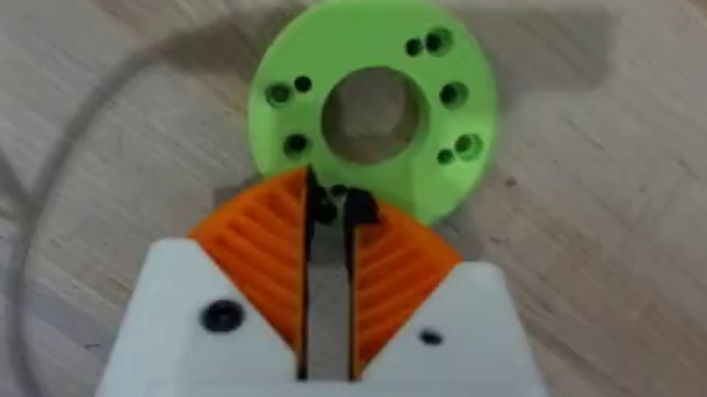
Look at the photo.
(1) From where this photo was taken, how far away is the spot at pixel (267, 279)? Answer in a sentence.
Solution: The depth of the spot at pixel (267, 279) is 15.6 centimeters.
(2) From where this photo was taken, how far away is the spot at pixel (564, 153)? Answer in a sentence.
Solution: The depth of the spot at pixel (564, 153) is 23.2 centimeters.
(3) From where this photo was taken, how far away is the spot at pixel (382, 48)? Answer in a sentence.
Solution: The depth of the spot at pixel (382, 48) is 20.1 centimeters.
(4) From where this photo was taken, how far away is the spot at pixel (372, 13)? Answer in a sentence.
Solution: The depth of the spot at pixel (372, 13) is 20.0 centimeters.
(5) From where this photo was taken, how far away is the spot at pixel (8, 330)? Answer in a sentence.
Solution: The depth of the spot at pixel (8, 330) is 22.4 centimeters.
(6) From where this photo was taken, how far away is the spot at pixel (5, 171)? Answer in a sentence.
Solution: The depth of the spot at pixel (5, 171) is 20.9 centimeters.
